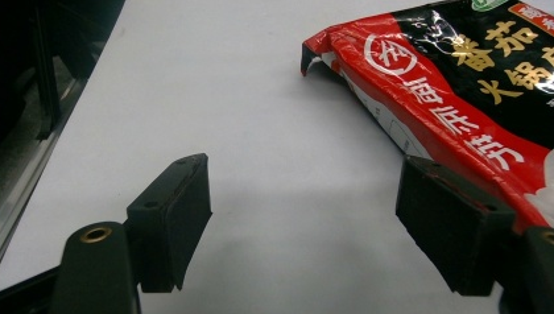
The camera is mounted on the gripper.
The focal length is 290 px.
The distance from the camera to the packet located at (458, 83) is 14 cm.
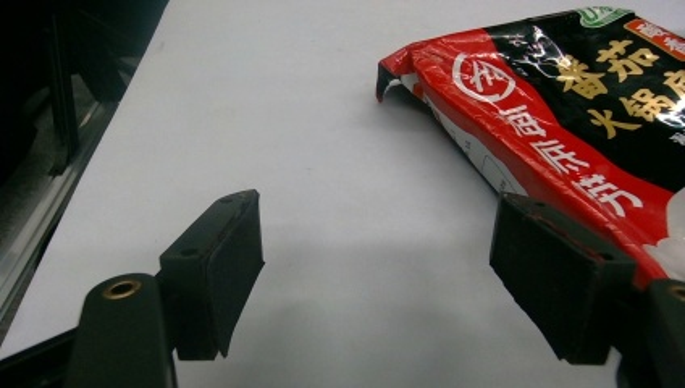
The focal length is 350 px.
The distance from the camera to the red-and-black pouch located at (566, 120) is 14 cm.
